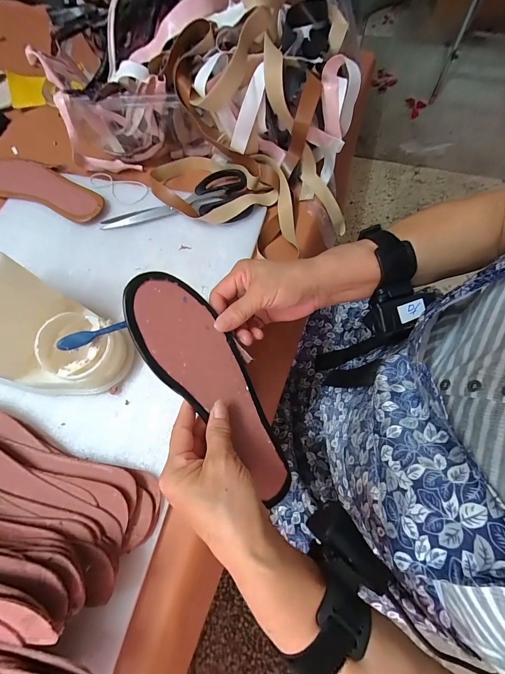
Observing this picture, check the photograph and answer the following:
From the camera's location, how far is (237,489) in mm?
207

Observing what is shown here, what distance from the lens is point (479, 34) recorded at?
141.6 centimetres

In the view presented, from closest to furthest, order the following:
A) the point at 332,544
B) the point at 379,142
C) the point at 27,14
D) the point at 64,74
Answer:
the point at 332,544 < the point at 64,74 < the point at 27,14 < the point at 379,142

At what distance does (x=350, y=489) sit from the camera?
1.086ft

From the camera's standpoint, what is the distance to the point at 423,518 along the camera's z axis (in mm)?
175

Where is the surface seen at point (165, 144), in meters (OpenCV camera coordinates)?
(-0.117, -0.262, 0.414)

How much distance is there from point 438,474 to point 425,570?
54 mm

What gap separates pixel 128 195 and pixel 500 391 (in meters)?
0.472

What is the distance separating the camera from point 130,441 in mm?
303

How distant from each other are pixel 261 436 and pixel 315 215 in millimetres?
293

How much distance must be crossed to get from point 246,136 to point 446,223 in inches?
9.96

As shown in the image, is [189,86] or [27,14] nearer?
[189,86]

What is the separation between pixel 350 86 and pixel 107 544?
0.514m

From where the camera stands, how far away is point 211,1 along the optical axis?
0.981ft

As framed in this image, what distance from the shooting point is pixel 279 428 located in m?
0.455

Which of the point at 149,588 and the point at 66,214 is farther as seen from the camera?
the point at 66,214

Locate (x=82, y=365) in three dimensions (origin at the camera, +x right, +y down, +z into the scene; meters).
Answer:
(-0.164, 0.028, 0.292)

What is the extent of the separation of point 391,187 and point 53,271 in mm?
1363

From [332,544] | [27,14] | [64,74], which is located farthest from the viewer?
[27,14]

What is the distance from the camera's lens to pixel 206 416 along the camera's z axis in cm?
26.3

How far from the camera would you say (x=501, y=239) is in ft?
0.899

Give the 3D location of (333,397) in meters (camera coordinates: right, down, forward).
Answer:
(0.114, 0.085, 0.411)

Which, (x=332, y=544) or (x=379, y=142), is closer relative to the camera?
(x=332, y=544)
